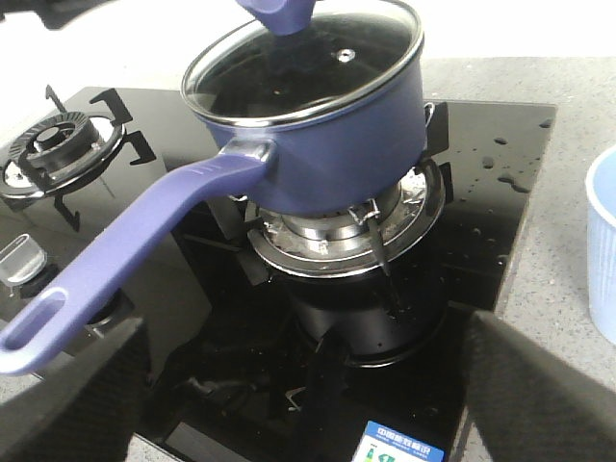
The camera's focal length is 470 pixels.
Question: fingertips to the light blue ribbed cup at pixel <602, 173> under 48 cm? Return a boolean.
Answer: true

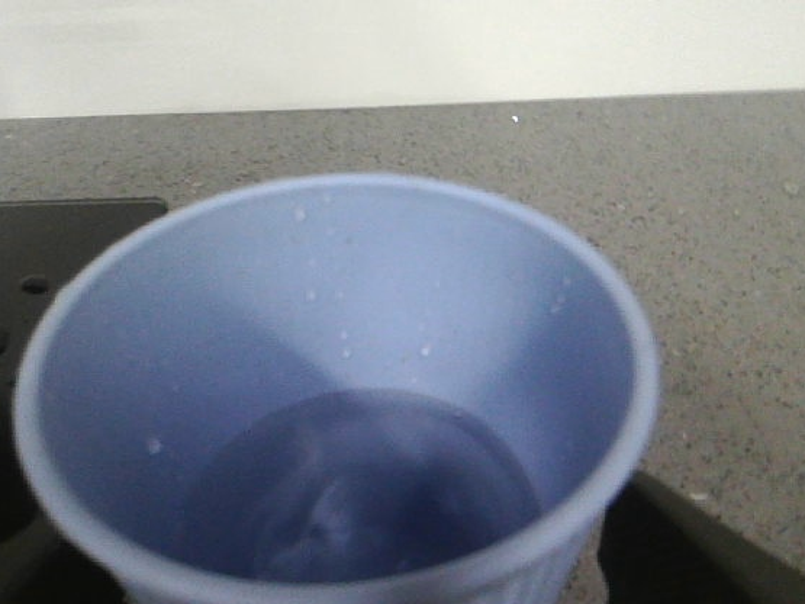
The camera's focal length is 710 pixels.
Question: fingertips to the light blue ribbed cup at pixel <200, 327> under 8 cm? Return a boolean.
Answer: true

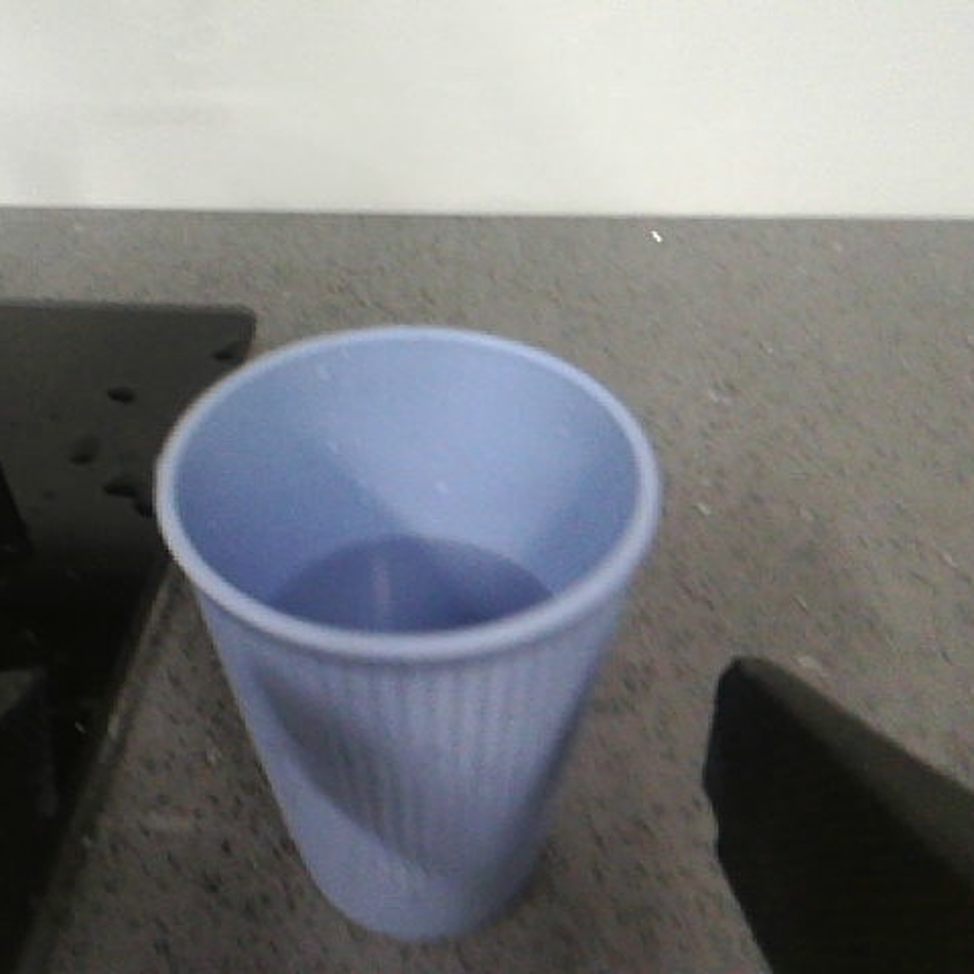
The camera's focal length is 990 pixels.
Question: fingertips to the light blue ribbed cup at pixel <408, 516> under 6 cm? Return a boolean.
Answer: false

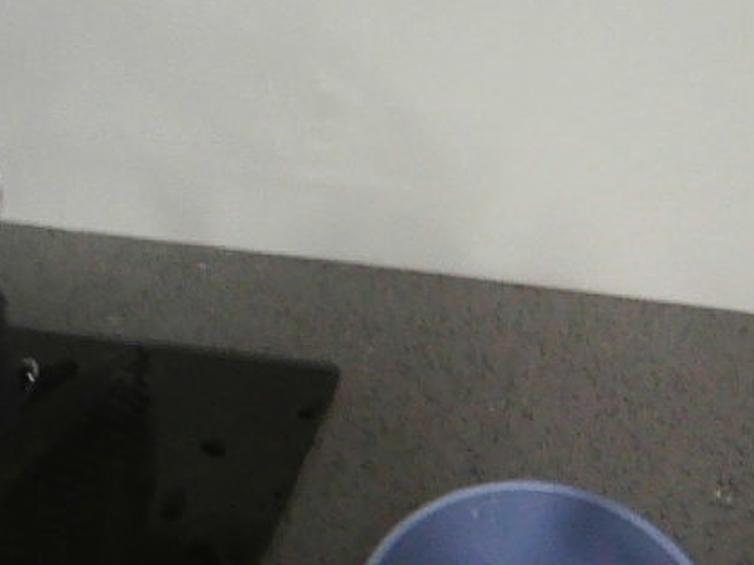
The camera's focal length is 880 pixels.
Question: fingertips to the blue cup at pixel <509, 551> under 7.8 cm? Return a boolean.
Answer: false

